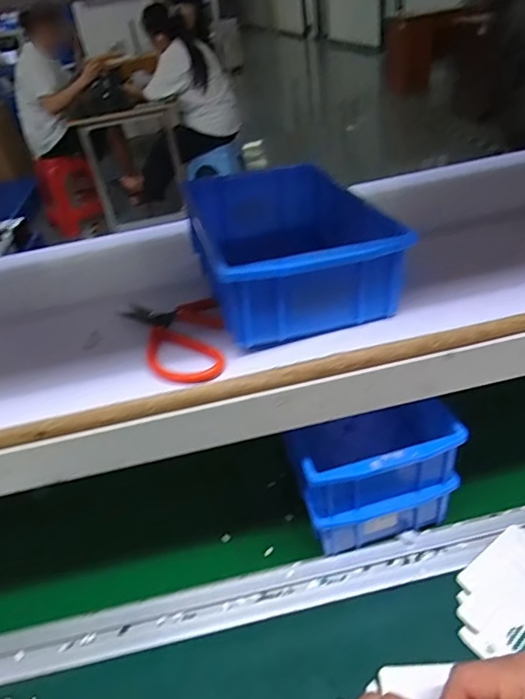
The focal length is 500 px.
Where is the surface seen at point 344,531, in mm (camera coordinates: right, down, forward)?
(74, 166, 457)

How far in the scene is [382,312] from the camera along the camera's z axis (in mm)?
355

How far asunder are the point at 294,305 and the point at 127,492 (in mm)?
407

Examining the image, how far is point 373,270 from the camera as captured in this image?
13.03 inches

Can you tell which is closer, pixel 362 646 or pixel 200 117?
pixel 362 646

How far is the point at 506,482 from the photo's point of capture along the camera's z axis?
76.4cm

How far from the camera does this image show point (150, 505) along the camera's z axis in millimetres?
635

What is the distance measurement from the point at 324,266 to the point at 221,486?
0.431 meters

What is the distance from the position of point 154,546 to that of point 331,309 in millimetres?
435

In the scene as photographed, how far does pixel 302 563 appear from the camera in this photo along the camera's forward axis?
46.6 centimetres

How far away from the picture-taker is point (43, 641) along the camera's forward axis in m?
0.444

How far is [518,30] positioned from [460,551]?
1.258 meters

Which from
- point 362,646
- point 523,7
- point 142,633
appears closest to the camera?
point 362,646

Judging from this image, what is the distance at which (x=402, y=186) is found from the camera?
64.1 cm

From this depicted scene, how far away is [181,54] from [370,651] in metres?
2.592

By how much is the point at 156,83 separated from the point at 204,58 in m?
0.257

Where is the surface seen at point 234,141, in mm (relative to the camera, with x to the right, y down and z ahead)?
(-151, -1125, 2713)

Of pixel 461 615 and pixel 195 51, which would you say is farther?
pixel 195 51

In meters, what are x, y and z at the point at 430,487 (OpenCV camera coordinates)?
(0.144, 0.119, 0.433)

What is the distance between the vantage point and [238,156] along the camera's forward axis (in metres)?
2.777

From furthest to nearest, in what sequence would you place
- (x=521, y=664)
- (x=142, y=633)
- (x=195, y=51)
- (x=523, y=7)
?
1. (x=195, y=51)
2. (x=523, y=7)
3. (x=142, y=633)
4. (x=521, y=664)

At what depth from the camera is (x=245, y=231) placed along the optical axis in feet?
1.573

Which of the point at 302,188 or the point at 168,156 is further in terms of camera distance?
the point at 168,156
